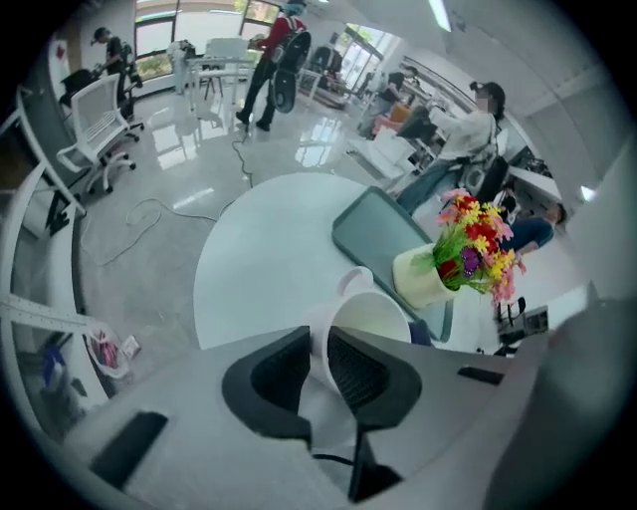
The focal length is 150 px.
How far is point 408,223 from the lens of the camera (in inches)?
13.95

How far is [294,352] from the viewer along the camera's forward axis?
0.078 m

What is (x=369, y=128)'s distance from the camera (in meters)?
2.107

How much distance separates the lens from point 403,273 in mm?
226

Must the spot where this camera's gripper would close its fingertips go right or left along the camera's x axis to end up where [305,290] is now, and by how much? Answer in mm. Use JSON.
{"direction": "left", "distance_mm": 25}

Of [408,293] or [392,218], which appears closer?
[408,293]

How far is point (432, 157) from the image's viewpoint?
2.229 m

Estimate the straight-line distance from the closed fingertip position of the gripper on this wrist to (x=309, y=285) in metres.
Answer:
0.086

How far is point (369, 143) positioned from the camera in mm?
1197

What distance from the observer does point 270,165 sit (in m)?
1.212

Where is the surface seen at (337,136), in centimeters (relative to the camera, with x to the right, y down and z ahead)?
(29.9, -181.5, 198.1)

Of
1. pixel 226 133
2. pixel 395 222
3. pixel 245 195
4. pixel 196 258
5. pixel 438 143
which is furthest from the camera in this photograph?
pixel 438 143

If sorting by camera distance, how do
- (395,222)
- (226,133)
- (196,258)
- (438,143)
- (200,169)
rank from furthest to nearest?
(438,143) → (226,133) → (200,169) → (196,258) → (395,222)

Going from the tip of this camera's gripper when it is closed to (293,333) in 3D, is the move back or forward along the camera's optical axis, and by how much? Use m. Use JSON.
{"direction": "back", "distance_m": 0.019}

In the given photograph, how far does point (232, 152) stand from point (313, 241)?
4.953 ft

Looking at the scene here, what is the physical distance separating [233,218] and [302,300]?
14.3cm

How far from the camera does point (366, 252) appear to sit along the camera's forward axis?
0.829 feet

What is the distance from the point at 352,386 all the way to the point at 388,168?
4.664 ft

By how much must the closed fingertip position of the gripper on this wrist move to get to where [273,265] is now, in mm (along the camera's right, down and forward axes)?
(-65, -40, 74)

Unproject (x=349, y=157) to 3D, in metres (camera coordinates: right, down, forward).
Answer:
(0.265, -0.819, 1.141)

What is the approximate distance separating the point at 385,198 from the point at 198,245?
3.122 ft

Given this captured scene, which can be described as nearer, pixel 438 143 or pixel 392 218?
pixel 392 218

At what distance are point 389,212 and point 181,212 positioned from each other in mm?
1166

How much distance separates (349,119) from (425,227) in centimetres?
290.1

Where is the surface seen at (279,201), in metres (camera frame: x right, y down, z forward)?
(-0.063, -0.084, 0.230)

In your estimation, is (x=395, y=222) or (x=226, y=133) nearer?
(x=395, y=222)

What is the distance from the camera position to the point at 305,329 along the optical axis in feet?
0.321
